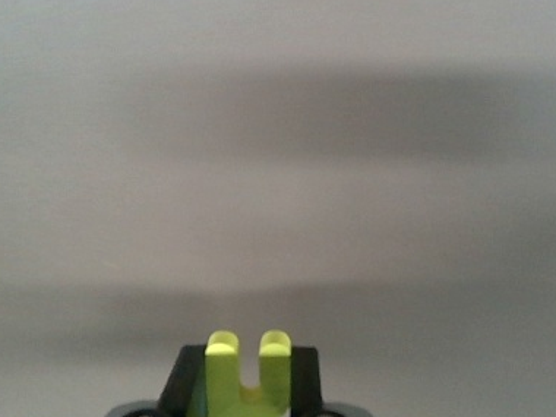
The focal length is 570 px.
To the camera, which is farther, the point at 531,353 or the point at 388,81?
the point at 531,353

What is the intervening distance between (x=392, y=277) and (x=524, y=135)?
0.229 ft

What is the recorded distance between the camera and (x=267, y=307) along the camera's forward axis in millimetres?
216

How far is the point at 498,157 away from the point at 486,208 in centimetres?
1.9

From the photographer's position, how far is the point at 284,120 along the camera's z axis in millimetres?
193

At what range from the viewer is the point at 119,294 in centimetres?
21.2

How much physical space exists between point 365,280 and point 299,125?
6.4 centimetres

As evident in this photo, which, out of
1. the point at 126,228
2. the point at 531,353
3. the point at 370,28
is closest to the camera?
the point at 370,28

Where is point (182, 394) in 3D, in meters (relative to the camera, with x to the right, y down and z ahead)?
(-0.022, 0.043, 0.135)

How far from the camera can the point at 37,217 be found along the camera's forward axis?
0.662 feet

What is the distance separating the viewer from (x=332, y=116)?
0.632 ft

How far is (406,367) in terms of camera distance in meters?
0.227

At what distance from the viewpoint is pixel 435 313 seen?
0.220 m

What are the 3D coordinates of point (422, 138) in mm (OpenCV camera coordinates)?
(50, -25, 196)

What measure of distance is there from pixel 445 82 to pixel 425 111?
0.039ft

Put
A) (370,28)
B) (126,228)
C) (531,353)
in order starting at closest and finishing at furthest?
(370,28) < (126,228) < (531,353)

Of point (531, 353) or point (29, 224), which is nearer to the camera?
point (29, 224)

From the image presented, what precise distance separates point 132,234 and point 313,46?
9.2 centimetres

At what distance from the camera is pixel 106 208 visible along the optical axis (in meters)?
0.201

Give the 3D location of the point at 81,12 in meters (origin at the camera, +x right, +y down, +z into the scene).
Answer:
(-0.063, -0.063, 0.179)

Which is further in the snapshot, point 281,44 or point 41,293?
point 41,293

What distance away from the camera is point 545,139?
197mm

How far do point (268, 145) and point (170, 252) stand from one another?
2.10 inches
